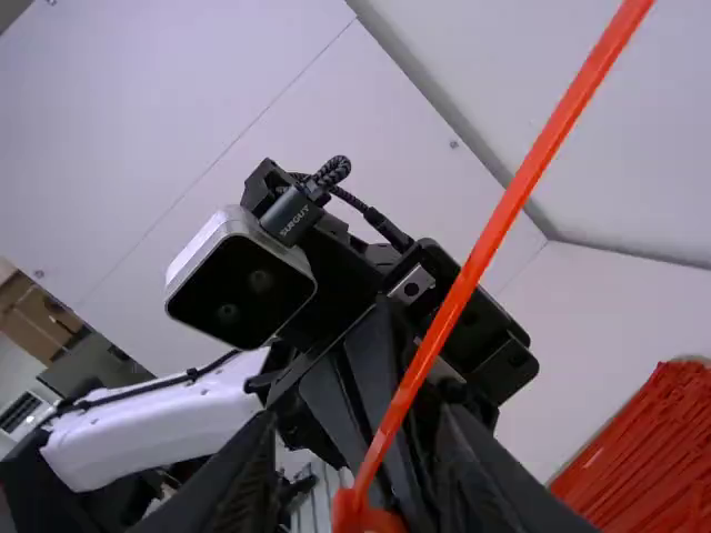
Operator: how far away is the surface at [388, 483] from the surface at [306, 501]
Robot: 0.827 metres
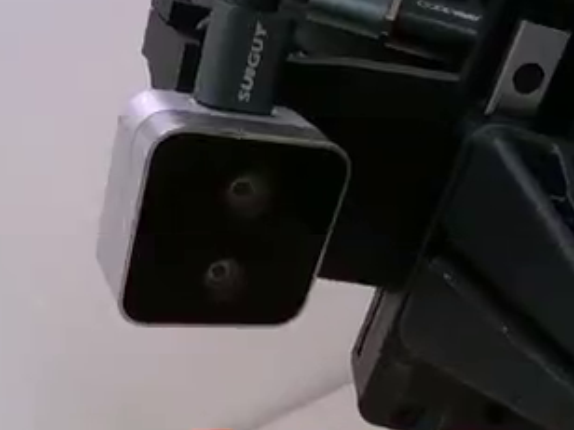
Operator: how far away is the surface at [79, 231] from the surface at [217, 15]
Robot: 0.788 metres
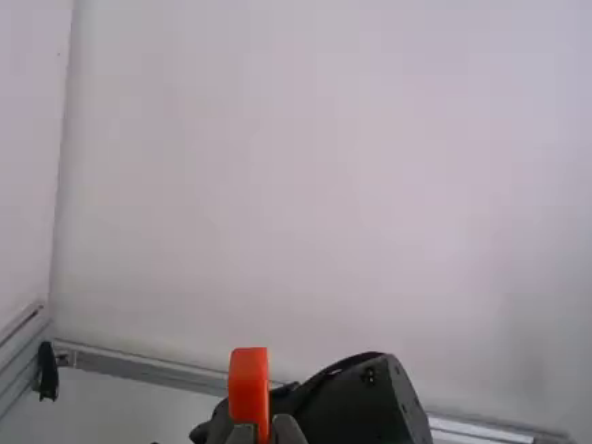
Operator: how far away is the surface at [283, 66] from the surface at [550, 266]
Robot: 0.559 metres
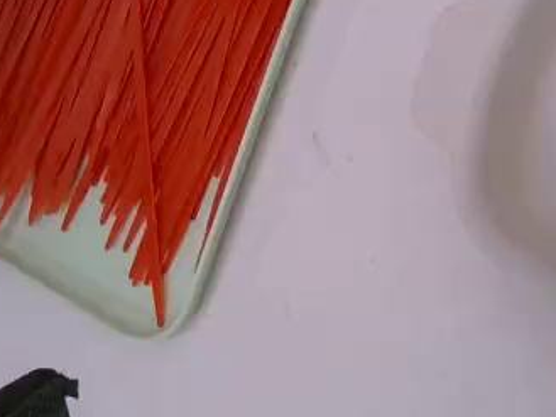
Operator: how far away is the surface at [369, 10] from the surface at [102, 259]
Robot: 0.199 metres
